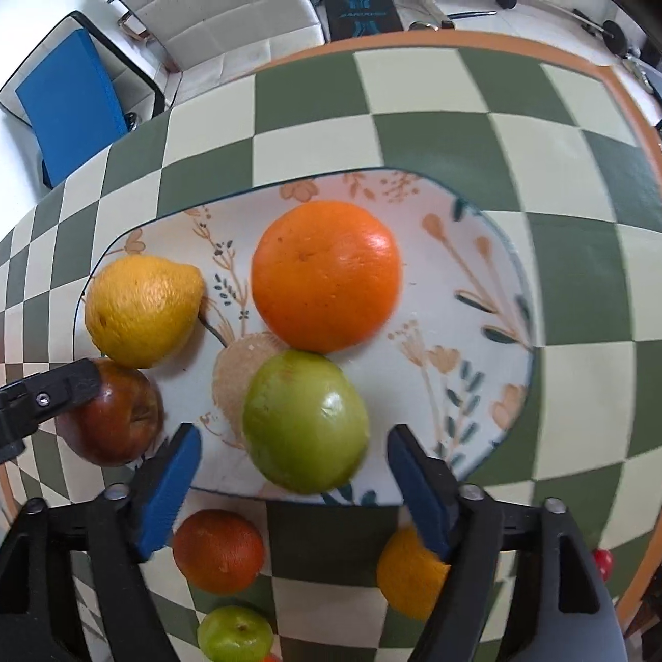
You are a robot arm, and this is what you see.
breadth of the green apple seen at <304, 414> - 51 millimetres
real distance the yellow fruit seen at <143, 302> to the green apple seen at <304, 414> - 90 millimetres
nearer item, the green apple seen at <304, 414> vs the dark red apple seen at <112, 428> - the green apple
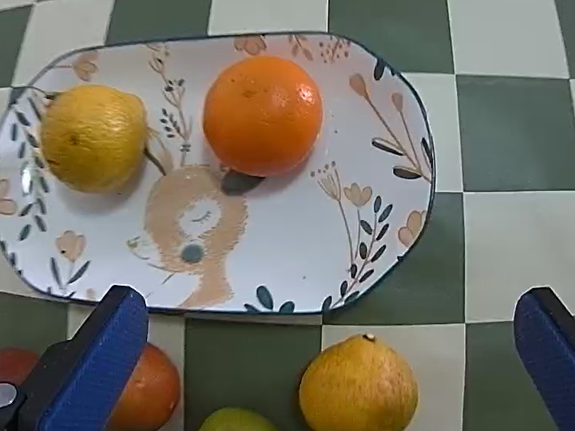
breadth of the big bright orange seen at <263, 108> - 61 millimetres
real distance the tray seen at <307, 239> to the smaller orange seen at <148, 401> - 124 millimetres
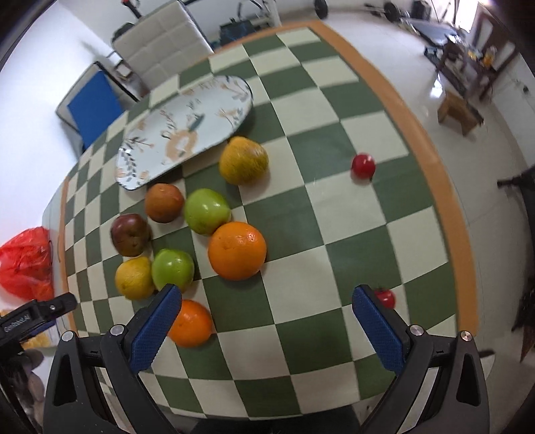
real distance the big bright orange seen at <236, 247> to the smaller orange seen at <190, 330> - 114 millimetres
